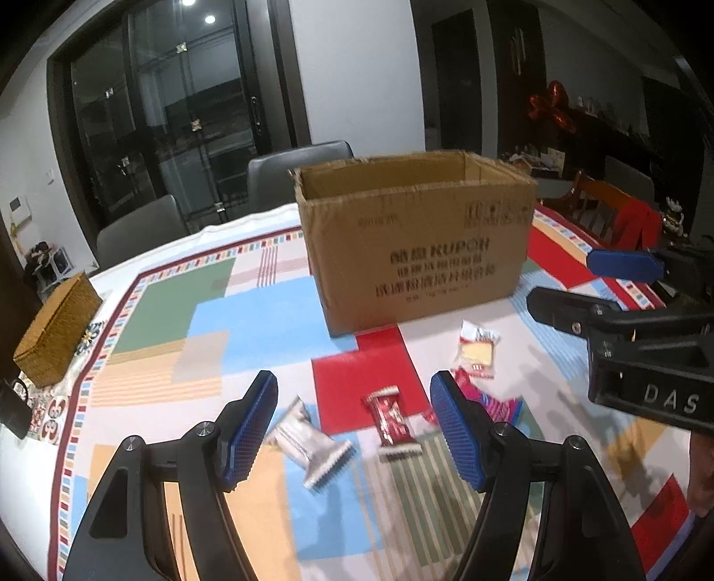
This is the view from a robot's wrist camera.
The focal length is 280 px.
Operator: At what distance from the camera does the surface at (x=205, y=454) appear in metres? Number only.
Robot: 0.064
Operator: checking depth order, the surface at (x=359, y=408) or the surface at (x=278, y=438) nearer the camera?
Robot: surface at (x=278, y=438)
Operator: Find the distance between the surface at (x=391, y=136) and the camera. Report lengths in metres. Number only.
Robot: 1.200
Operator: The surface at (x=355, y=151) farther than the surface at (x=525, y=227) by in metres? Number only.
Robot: 0.992
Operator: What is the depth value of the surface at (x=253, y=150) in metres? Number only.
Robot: 1.220
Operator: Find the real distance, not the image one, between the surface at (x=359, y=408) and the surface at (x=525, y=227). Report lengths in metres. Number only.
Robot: 0.239
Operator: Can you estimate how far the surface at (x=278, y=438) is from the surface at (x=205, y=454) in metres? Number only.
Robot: 0.135
